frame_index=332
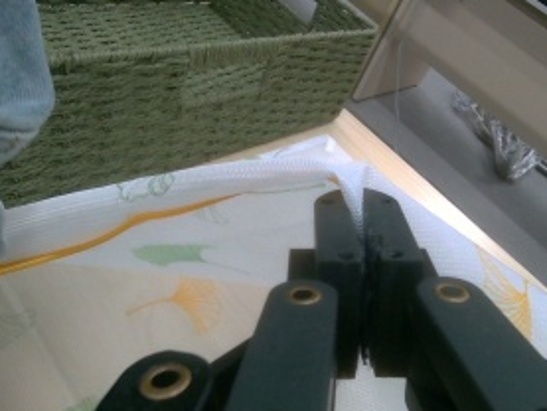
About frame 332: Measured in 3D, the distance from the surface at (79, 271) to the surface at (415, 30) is 154 cm.
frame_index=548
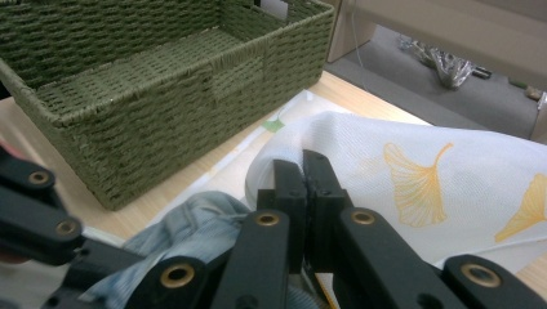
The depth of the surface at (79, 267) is 10 cm.
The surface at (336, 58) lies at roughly 177 cm from the camera.
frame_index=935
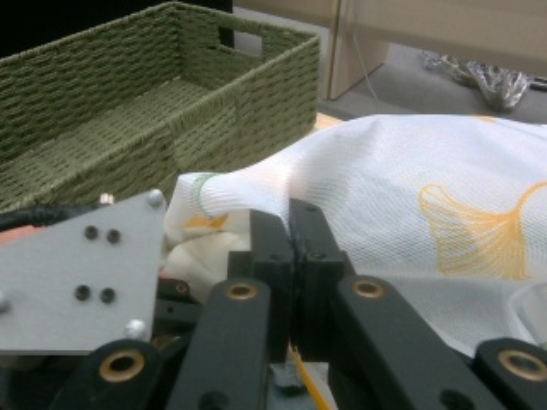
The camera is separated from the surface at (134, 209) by 13 cm.
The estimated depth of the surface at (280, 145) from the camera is 45 cm.
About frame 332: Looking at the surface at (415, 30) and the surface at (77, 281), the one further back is the surface at (415, 30).
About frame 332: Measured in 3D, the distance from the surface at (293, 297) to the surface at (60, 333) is 24 cm.
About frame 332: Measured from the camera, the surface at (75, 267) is 29 cm away.
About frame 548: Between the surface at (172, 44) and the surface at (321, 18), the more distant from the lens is the surface at (172, 44).
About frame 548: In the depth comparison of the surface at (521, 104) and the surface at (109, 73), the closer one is the surface at (109, 73).
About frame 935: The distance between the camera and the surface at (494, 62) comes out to 132 cm.
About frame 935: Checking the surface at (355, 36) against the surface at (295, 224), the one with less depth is the surface at (295, 224).
